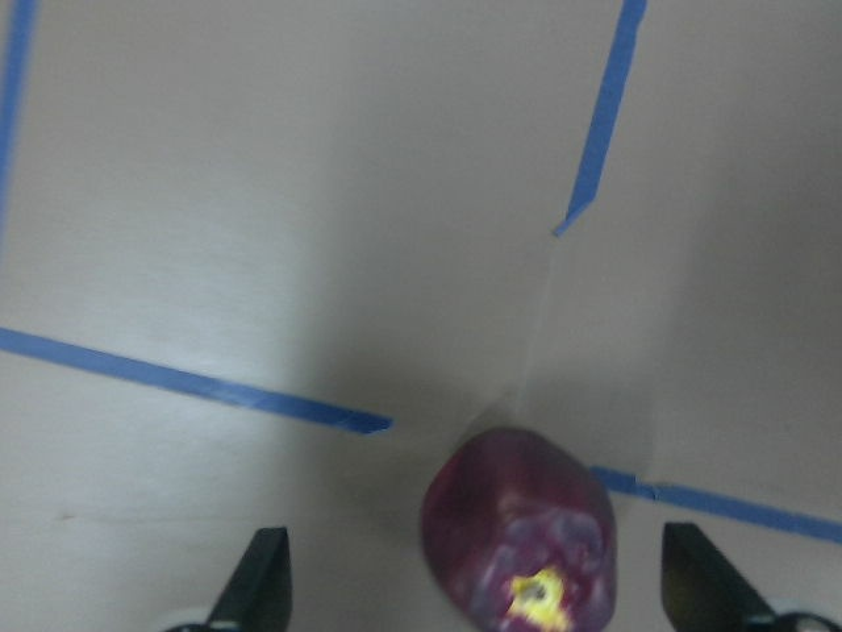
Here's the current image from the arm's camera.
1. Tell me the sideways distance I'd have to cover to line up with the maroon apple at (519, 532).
right: 0.018 meters
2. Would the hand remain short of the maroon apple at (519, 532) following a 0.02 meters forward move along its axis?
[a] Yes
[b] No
a
